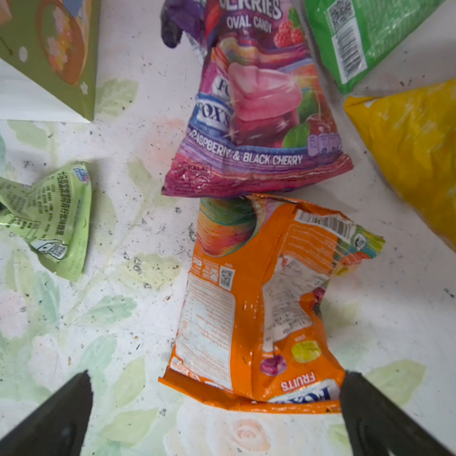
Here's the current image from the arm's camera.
Euclidean distance to the gripper's fingertips: which is larger, that of the orange packet or that of the bag near (262, 141)? Name the object. Answer: The bag
If the goal is to close the gap to the small pale green snack, should the gripper travel up or down in the image? Answer: Up
If I jog the gripper right, will it be heading toward the small pale green snack? Answer: No
